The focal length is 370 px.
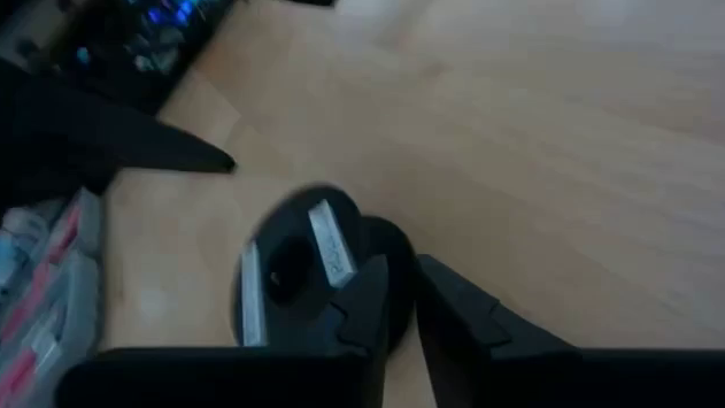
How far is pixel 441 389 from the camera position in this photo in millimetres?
80

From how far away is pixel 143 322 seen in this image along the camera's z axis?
265mm

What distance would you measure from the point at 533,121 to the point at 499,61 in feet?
0.120

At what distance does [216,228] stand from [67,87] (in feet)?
0.513

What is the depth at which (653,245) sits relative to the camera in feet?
0.319

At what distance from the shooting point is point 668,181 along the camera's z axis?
0.101 m

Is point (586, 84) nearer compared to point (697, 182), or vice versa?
point (697, 182)

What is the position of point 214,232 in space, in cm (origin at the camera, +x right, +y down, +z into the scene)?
(-10.0, 1.9, 25.1)

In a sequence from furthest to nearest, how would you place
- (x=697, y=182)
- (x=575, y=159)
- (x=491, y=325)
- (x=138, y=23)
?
(x=138, y=23) > (x=575, y=159) > (x=697, y=182) > (x=491, y=325)

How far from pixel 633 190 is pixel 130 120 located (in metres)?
0.146

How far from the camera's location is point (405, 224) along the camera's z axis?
0.152 meters

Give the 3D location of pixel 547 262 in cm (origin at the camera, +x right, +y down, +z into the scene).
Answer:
(5.6, 1.8, 11.2)

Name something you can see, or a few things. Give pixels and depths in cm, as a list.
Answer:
- puck (300, 272): 12.4 cm

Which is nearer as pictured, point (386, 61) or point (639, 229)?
point (639, 229)

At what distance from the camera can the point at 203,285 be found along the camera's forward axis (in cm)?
23.3

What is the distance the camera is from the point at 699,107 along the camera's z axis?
103mm

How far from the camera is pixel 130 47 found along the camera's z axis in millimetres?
431

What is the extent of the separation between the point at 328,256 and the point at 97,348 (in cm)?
27.9
